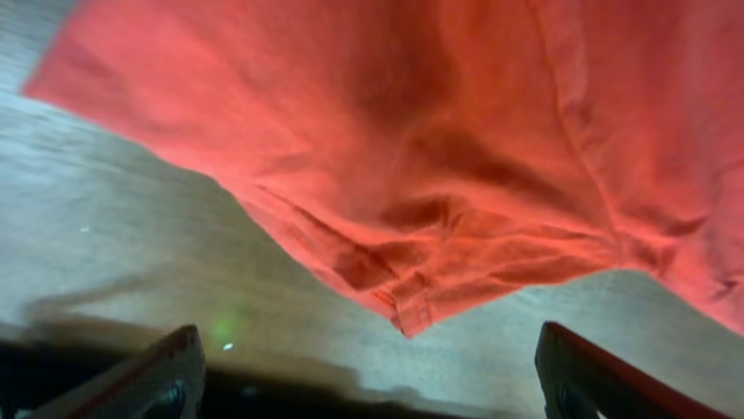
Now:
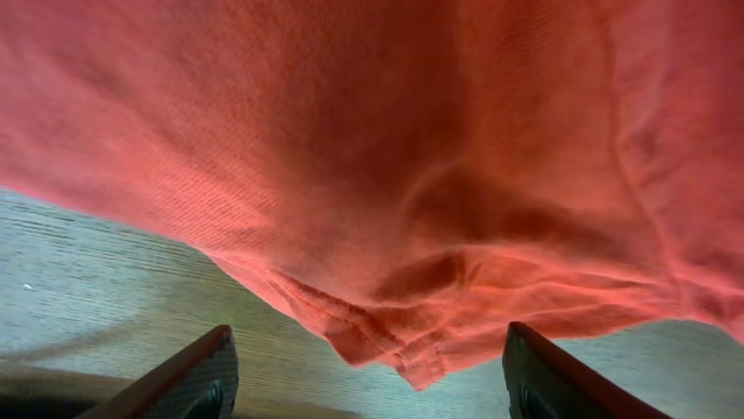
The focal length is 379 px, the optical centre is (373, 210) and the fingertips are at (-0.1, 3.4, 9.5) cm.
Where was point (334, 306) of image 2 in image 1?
[343, 243]
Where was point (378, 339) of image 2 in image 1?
[378, 270]
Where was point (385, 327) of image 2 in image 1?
[384, 262]
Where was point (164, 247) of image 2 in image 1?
[205, 196]
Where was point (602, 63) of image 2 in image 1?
[538, 41]
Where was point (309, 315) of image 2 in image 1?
[322, 252]
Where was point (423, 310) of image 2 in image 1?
[415, 248]
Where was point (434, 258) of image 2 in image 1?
[423, 200]
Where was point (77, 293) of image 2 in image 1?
[124, 239]
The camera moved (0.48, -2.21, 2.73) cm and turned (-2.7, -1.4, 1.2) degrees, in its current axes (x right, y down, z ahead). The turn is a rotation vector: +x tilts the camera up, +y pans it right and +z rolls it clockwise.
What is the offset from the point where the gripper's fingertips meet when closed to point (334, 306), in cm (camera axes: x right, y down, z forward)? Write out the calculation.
Same point in image 1: (343, 243)
Lens distortion: small
Corrected for the turn = (343, 243) rotated by (2.7, 1.4, -1.2) degrees = (353, 226)
Shift in y = 226 - 306 = -80 px
Pixels from centre = 226 - 210 = 16 px
Depth = (focal length * move down - pixels from centre * move ahead) / shift = (379 * (-2.21) - 16 * 2.73) / (-80) = (-837.59 - 43.68) / (-80) = -881.27 / (-80) = 11.0 cm
Right of the camera = (x - centre x) * depth / focal length = (334 - 373) * 11.0 / 379 = -1.1 cm
Down from the camera = (y - centre y) * depth / focal length = (306 - 210) * 11.0 / 379 = 2.8 cm
Offset = (right, down, depth) - fingertips = (-1.1, 2.8, 11.0) - (-0.1, 3.4, 9.5) = (-1.0, -0.6, 1.5) cm
Between the fingers? no
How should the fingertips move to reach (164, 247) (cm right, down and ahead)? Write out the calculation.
Same point in image 1: (205, 196)
Lens distortion: small
Corrected for the turn = (205, 196) rotated by (2.7, 1.4, -1.2) degrees = (215, 182)
Shift in y = 182 - 247 = -65 px
Pixels from centre = 182 - 210 = -28 px
Depth = (focal length * move down - pixels from centre * move ahead) / shift = (379 * (-2.21) - (-28) * 2.73) / (-65) = (-837.59 - (-76.44)) / (-65) = -761.15 / (-65) = 11.7 cm
Right of the camera = (x - centre x) * depth / focal length = (164 - 373) * 11.7 / 379 = -6.5 cm
Down from the camera = (y - centre y) * depth / focal length = (247 - 210) * 11.7 / 379 = 1.1 cm
Offset = (right, down, depth) - fingertips = (-6.5, 1.1, 11.7) - (-0.1, 3.4, 9.5) = (-6.4, -2.3, 2.2) cm
Between the fingers? no
